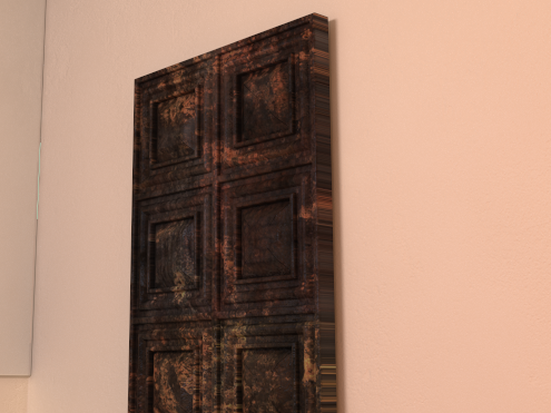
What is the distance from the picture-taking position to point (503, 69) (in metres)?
1.86

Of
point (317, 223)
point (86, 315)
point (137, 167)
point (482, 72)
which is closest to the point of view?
point (482, 72)

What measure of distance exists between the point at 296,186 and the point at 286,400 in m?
0.45

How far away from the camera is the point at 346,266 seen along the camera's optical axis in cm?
206

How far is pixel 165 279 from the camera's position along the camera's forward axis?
2.38m

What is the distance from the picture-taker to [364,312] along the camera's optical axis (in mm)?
2010

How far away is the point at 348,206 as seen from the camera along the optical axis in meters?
2.08

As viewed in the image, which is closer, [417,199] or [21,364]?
[417,199]

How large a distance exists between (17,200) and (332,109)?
119 centimetres

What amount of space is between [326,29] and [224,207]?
460 mm

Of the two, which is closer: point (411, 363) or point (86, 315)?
point (411, 363)

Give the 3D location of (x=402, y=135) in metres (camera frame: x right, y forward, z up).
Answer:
(0.25, 2.01, 0.14)

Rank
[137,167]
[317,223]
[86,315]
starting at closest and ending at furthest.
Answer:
[317,223]
[137,167]
[86,315]

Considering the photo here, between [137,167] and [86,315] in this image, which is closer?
[137,167]

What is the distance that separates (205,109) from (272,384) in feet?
2.27

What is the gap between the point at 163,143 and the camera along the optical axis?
8.04 feet

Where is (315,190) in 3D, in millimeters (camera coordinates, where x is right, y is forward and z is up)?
(82, 2062, 32)

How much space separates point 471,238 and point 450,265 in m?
0.07

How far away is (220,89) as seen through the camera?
7.71 feet

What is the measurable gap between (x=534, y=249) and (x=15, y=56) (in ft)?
6.04

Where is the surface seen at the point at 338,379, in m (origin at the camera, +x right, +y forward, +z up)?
(0.13, 2.04, -0.35)

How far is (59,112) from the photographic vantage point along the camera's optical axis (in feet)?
9.70

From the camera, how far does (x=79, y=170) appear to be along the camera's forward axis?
283 centimetres
